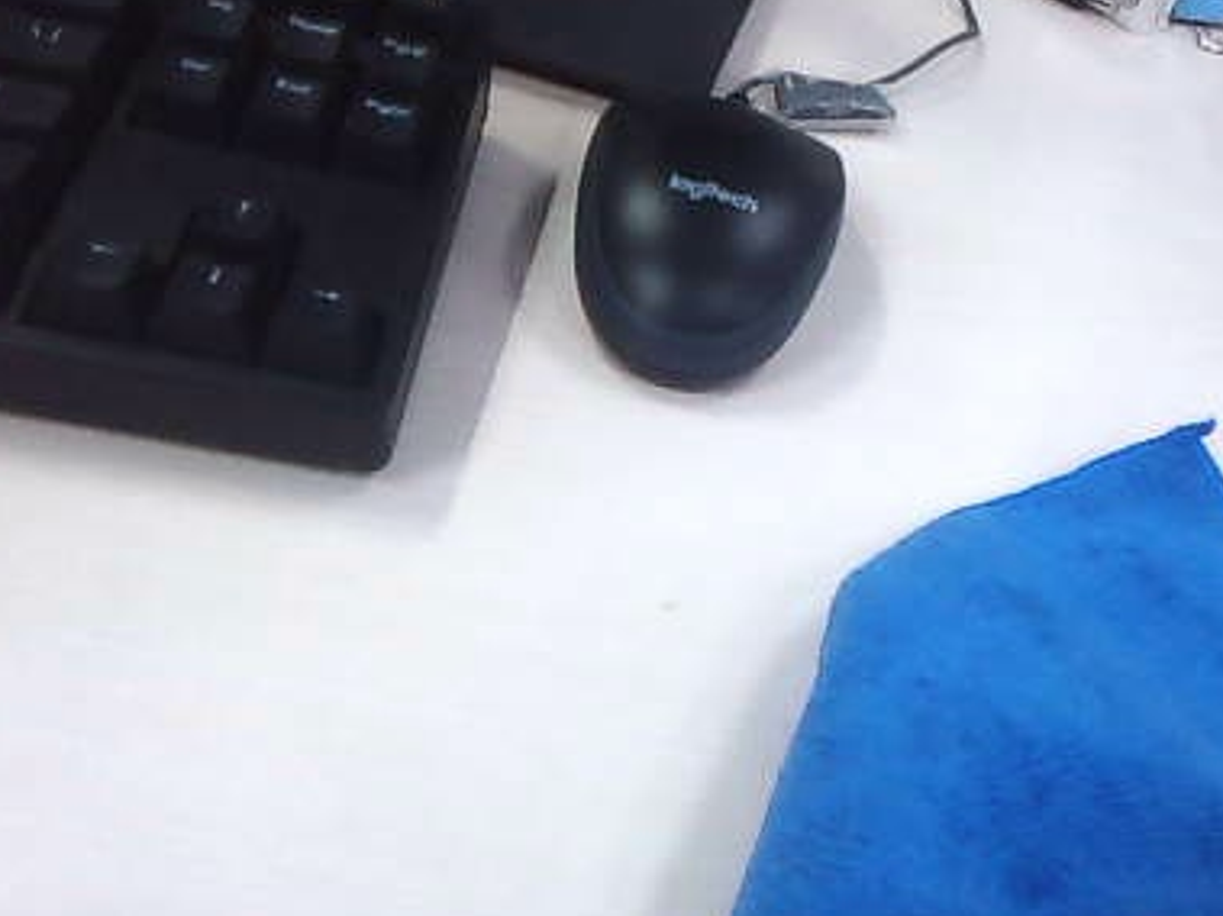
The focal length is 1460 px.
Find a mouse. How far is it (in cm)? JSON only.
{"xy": [708, 204], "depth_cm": 32.0}
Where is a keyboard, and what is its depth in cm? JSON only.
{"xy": [69, 156], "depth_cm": 28.4}
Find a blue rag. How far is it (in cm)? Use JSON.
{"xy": [1137, 914], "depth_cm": 18.5}
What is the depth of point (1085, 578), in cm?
30.6
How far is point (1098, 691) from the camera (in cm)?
24.8
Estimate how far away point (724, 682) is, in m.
0.267
